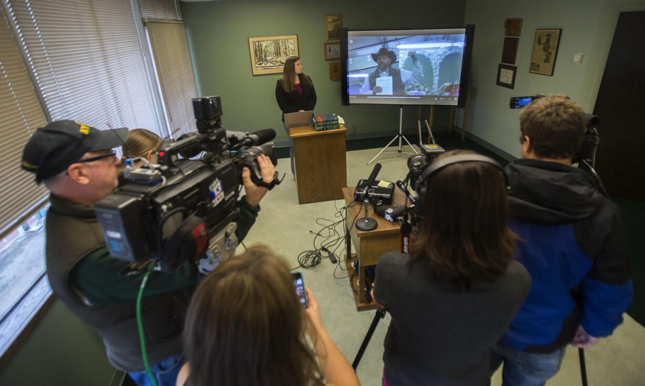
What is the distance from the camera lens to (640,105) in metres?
3.08

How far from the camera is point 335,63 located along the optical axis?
5.36 metres

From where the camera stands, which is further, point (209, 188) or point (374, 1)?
point (374, 1)

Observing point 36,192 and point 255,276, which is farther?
point 36,192

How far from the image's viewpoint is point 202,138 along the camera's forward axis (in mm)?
1076

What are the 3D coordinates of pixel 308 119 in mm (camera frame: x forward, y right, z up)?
(3713, -160, 851)

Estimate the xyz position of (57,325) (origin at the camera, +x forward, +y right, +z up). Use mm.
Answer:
(1549, -1272, -638)

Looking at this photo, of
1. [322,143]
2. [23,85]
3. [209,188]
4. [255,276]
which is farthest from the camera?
[322,143]

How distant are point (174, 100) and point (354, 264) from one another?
3063mm

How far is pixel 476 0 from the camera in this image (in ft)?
16.6

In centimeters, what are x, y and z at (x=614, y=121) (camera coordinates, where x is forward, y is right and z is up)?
(330, 299, 73)

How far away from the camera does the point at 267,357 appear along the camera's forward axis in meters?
0.60

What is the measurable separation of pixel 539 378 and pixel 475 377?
0.44m

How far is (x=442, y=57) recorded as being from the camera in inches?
173

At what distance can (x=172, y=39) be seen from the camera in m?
4.19

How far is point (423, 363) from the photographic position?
3.07 feet

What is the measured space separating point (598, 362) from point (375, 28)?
16.6ft

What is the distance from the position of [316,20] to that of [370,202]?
3.97m

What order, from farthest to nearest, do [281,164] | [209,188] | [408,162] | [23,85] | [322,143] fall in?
[281,164] > [322,143] > [23,85] > [408,162] > [209,188]

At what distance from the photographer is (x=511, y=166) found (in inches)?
45.7

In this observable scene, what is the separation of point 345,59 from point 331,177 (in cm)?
194

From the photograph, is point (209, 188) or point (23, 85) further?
point (23, 85)

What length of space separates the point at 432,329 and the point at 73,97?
8.22ft
